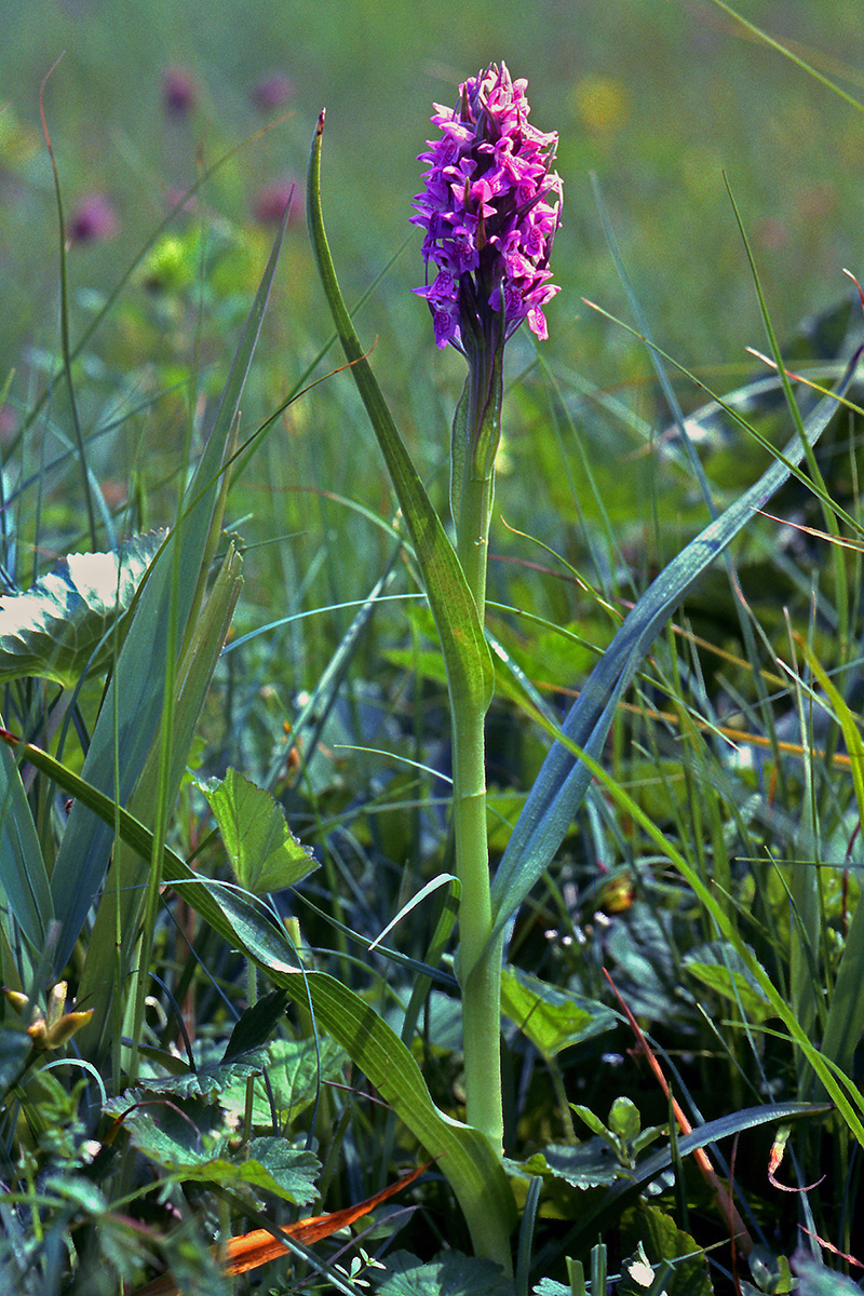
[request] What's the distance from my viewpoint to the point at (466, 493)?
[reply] 322 mm from the camera.
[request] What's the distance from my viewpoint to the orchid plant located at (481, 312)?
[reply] 321 mm from the camera.
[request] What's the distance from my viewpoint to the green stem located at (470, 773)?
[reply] 325 mm from the camera.
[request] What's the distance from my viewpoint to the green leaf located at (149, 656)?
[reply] 331 mm from the camera.
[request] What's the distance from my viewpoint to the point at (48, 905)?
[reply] 319 mm from the camera.
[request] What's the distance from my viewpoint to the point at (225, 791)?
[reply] 313 mm from the camera.
